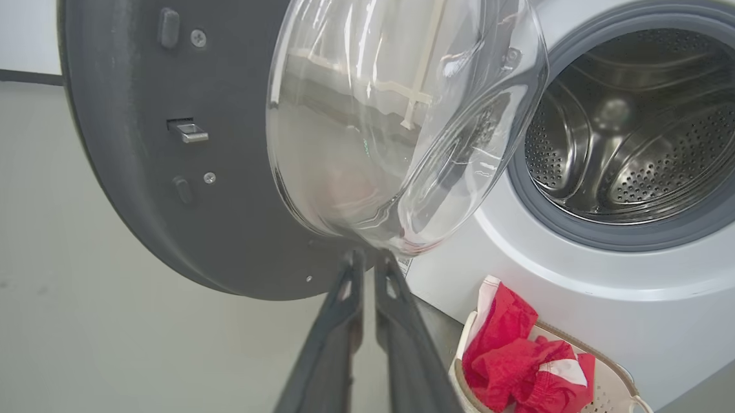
How far off is the spot at pixel (597,320) from whoever took this picture? Roughly is fine. Reply in plain English. Answer: Along the camera's viewing axis, the spot at pixel (597,320) is 20 inches out.
Does the spot at pixel (699,302) or the spot at pixel (647,395) sit farther from the camera? Reply in plain English. Answer: From the camera's viewpoint, the farther of the spot at pixel (699,302) and the spot at pixel (647,395) is the spot at pixel (647,395).
Depth reading at the spot at pixel (651,358)? Roughly is fine. Reply in plain English. Answer: The z-distance from the camera to the spot at pixel (651,358) is 18 inches.
What's the camera depth reading for the spot at pixel (494,407)? Roughly is fine. Reply in plain English. Answer: In this image, the depth of the spot at pixel (494,407) is roughly 18 inches.
Estimate the distance that separates the spot at pixel (651,358) and the spot at pixel (622,391). Roughly is fine. Reply in plain English. Answer: As the crow flies, the spot at pixel (651,358) to the spot at pixel (622,391) is 3 inches.
